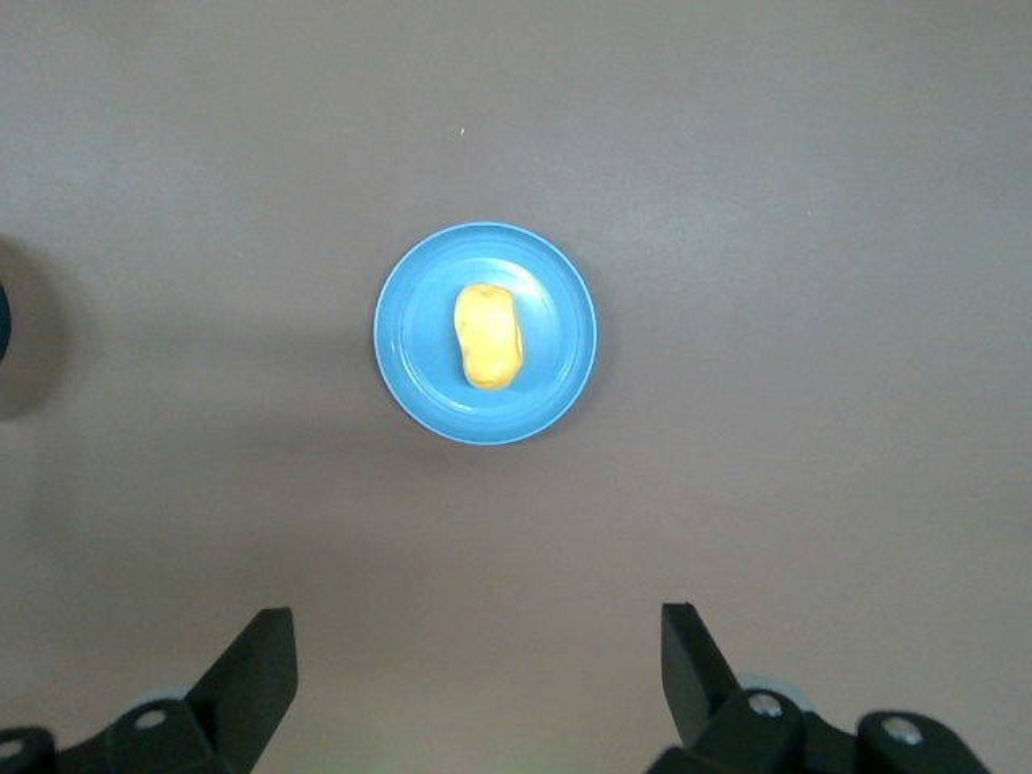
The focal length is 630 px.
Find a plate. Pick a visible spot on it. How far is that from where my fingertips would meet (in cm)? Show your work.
Where the fingertips would meet: pixel (478, 616), depth ≈ 16.4 cm
Plate: pixel (507, 257), depth ≈ 54.7 cm
Forward = object depth - fingertip depth = 54.7 - 16.4 = 38.3 cm
Right of the fingertips ≈ 0.0 cm
Down from the fingertips ≈ -17.6 cm
Straight-line distance = √(forward² + right² + down²) = √(38.3² + 0.0² + (-17.6)²) = 42.2 cm
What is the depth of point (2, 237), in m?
0.568
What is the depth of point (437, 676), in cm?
62.7
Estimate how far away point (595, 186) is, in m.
0.543
